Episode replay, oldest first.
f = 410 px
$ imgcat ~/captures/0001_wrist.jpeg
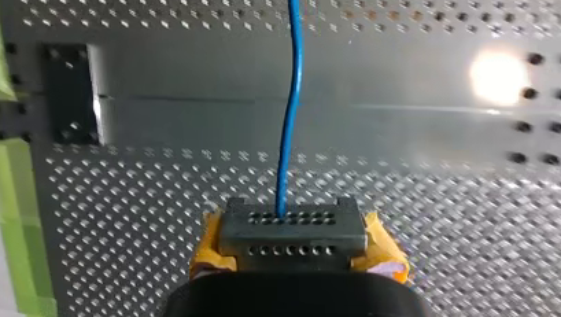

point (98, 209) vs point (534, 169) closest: point (534, 169)
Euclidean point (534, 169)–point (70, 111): 18.1 inches
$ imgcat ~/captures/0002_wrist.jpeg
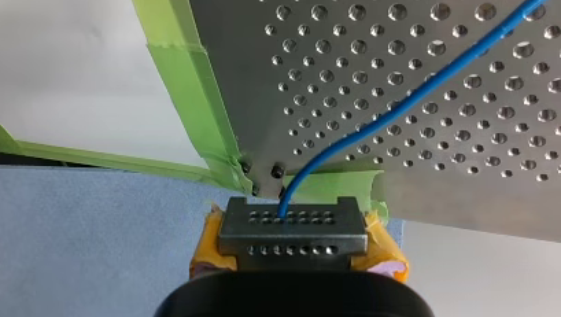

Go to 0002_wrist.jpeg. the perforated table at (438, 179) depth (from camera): 11.4 inches
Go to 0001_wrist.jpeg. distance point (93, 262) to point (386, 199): 13.2 inches
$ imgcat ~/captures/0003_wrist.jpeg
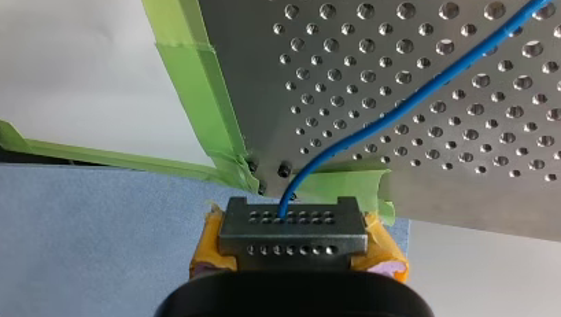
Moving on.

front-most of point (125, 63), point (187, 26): point (187, 26)
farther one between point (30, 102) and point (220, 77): point (30, 102)
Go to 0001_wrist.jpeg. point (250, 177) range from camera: 16.8 inches
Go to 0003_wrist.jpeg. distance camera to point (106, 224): 19.2 inches
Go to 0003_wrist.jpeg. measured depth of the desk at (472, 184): 11.2 inches
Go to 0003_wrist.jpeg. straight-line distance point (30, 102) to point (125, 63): 5.9 inches
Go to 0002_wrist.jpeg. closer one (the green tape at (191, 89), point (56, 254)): the green tape at (191, 89)
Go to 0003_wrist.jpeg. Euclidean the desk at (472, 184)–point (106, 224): 15.7 inches
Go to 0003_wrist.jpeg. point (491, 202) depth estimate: 11.4 inches
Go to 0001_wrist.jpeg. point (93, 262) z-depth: 18.7 inches
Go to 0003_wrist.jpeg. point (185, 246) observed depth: 19.1 inches
